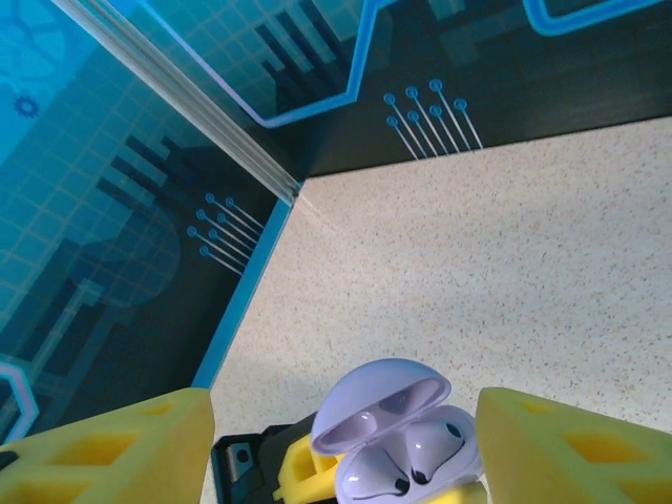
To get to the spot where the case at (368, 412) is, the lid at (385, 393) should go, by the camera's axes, 5 mm left, 8 mm down and 7 mm forward.
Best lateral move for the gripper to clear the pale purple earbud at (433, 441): left.
